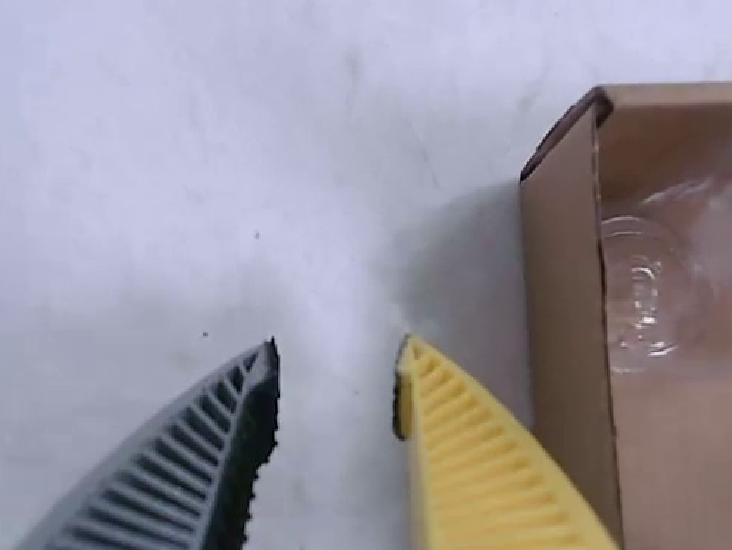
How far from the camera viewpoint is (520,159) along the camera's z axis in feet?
0.535

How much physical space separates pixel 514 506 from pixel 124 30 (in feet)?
0.441

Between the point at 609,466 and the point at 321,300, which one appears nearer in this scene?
the point at 609,466

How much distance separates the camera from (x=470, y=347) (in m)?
0.156

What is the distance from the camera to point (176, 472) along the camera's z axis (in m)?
0.095

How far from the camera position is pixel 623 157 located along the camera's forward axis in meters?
0.135

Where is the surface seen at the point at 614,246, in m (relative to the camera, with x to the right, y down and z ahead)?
(0.057, -0.006, 0.158)

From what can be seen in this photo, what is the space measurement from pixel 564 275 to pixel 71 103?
116 mm

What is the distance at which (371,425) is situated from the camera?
152 mm

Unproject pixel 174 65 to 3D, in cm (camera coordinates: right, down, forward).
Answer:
(-4.6, -5.0, 15.6)

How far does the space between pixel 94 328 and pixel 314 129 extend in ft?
0.224

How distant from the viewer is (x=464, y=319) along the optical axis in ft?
0.515

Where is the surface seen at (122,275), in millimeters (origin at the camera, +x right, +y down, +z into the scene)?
(-55, 0, 149)

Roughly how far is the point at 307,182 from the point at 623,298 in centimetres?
7.7

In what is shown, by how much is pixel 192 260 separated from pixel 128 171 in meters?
0.026

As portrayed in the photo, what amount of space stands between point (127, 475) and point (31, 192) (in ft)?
0.278

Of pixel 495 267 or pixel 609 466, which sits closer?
pixel 609 466

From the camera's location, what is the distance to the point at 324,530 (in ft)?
0.487

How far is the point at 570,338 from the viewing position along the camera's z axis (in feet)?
0.418

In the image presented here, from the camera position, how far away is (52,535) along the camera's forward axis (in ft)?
0.270
